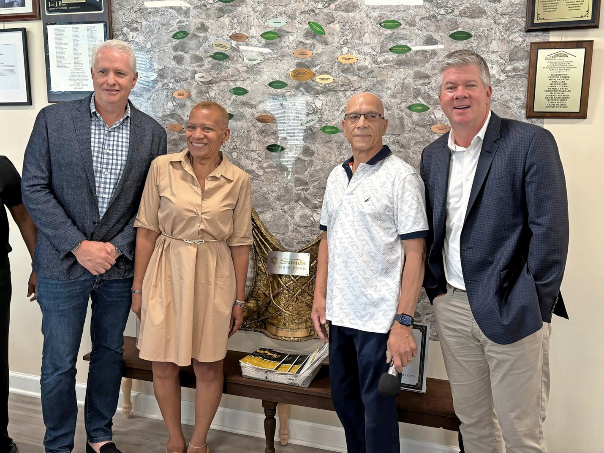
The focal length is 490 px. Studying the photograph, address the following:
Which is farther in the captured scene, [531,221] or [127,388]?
[127,388]

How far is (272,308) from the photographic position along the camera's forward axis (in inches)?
99.7

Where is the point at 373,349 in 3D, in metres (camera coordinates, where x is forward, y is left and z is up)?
(1.82, -0.26, -0.46)

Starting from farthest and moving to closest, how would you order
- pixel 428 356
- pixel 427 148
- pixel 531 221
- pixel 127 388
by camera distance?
pixel 127 388
pixel 428 356
pixel 427 148
pixel 531 221

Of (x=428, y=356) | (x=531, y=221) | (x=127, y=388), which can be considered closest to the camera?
(x=531, y=221)

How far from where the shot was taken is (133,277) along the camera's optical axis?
2.32 metres

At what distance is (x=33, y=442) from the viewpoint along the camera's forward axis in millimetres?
2588

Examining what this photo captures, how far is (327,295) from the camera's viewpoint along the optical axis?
197 centimetres

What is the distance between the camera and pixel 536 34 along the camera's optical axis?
2.13 m

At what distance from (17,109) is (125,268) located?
146 centimetres

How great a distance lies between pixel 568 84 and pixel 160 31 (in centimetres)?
203

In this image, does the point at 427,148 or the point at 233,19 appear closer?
the point at 427,148

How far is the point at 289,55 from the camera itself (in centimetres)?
248

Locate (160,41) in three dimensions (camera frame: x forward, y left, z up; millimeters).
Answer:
(2670, 766, 1003)

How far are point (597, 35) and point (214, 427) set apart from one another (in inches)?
106

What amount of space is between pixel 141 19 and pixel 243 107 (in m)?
0.77

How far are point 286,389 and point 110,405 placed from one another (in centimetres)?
89

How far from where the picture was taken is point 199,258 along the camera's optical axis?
2141 mm

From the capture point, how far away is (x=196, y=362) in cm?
226

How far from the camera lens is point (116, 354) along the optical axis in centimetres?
238

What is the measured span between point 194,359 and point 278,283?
0.55 metres

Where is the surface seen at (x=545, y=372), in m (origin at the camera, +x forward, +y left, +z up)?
(1.73, -0.86, -0.51)
